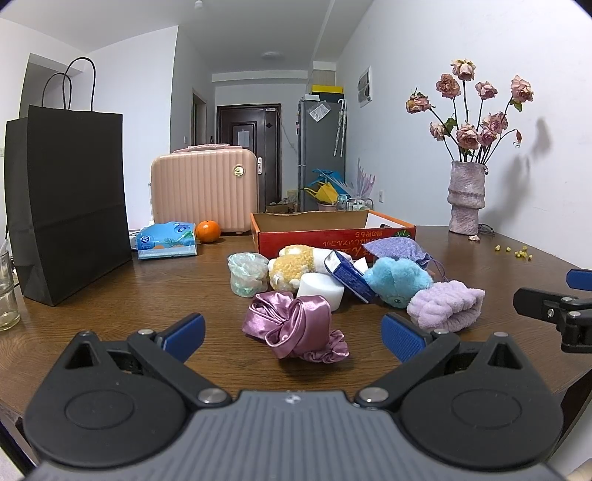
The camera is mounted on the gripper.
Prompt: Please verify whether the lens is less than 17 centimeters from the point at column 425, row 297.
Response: nope

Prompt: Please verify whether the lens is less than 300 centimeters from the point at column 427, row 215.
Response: yep

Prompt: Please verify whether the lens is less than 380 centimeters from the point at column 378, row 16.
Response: yep

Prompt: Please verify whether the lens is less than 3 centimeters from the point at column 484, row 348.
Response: nope

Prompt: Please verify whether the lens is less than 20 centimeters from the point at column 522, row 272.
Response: nope

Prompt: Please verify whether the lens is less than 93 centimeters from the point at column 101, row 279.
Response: yep

